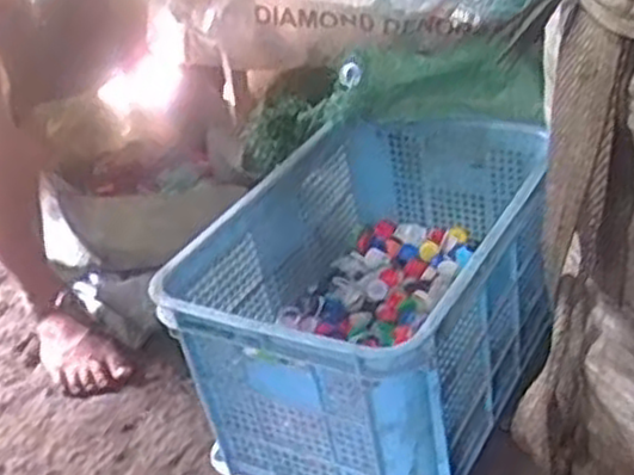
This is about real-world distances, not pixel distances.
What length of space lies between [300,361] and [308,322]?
306 mm

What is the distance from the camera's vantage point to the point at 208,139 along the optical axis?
1580mm

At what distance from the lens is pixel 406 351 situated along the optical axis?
90.1 cm

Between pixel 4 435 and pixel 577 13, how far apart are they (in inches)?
40.92

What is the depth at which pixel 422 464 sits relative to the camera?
3.235 ft

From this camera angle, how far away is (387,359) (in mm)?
899

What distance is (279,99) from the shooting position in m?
1.457

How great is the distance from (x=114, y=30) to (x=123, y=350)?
0.571m

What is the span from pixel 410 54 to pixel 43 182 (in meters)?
0.605

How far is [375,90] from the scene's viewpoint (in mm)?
1298

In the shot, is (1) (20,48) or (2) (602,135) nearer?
(2) (602,135)

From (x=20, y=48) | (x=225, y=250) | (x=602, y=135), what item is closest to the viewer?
(x=602, y=135)

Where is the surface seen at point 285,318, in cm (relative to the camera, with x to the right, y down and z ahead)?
(-4.1, 11.4, 124.7)

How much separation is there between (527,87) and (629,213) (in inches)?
20.68

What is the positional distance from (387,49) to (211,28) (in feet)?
0.877

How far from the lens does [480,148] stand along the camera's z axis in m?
1.281

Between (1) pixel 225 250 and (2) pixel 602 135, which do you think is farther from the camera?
(1) pixel 225 250

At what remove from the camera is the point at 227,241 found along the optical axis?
45.47 inches

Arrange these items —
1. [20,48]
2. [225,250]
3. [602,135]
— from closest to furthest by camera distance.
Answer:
[602,135] < [225,250] < [20,48]

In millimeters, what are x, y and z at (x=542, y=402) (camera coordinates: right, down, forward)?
(218, 160, 818)

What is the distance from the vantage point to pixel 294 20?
4.298ft

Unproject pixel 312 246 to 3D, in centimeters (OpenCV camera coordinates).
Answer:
(-0.4, 1.4, 131.0)
